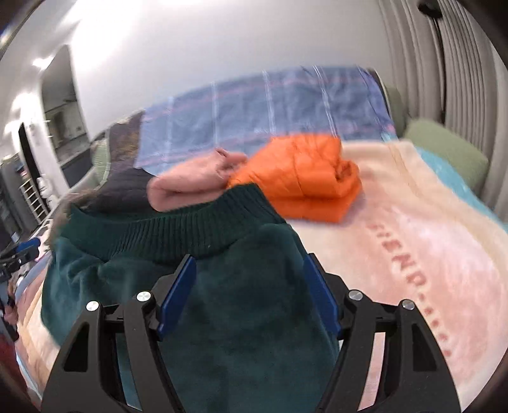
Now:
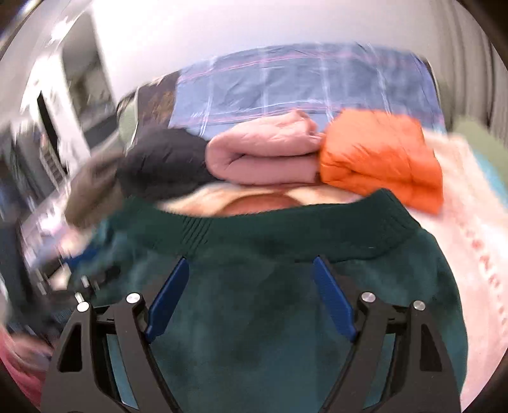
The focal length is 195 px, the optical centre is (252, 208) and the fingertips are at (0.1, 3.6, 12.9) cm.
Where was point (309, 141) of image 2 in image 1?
[218, 176]
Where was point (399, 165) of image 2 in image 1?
[288, 184]
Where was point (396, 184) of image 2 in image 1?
[290, 201]
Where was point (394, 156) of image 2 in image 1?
[284, 177]
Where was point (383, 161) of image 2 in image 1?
[273, 183]
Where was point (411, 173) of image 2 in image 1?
[301, 189]
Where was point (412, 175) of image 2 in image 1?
[302, 190]
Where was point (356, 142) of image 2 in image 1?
[253, 171]
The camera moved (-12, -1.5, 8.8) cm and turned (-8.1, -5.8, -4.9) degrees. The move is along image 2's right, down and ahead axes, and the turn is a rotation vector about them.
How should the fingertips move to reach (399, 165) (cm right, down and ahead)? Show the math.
Same point in image 1: (288, 184)
Lens distortion: too large to triangulate
Depth ≈ 22.4 cm
Right of the camera ≈ 22.0 cm
Down from the camera ≈ -6.3 cm
From the fingertips = (right, down, depth) - fingertips = (22.0, -6.3, 22.4) - (0.1, 3.6, 12.9) = (21.9, -9.9, 9.5) cm
Between the fingers? no
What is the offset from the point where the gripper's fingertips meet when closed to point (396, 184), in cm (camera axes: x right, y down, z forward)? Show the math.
Same point in image 1: (290, 201)
Lens distortion: too large to triangulate
Depth ≈ 23.9 cm
Right of the camera ≈ 22.2 cm
Down from the camera ≈ -3.7 cm
From the fingertips = (right, down, depth) - fingertips = (22.2, -3.7, 23.9) - (0.1, 3.6, 12.9) = (22.1, -7.3, 11.0) cm
Between the fingers? no
